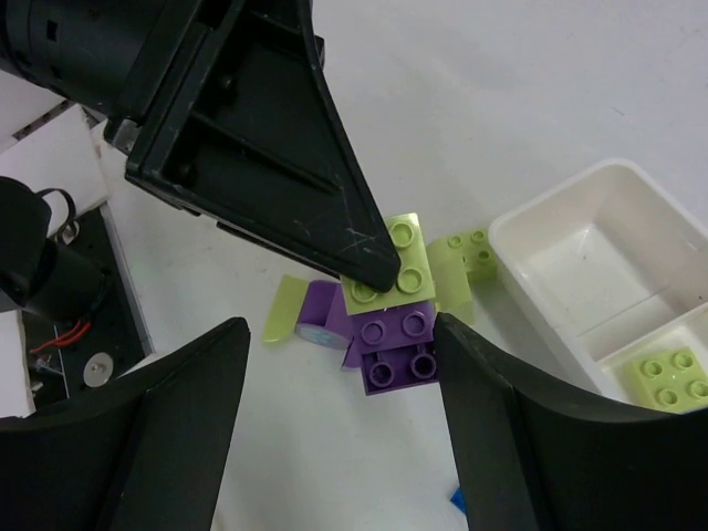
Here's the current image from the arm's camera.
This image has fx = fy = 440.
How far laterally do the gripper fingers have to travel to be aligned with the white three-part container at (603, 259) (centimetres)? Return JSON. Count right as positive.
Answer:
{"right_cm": 17.4}
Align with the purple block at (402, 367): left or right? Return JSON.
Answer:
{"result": "right"}
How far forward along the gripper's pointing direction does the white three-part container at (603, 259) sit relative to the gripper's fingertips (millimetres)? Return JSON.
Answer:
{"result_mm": 113}
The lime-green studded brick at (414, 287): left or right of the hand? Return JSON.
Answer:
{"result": "right"}
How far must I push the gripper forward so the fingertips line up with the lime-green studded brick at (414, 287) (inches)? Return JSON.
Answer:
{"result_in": 0.5}
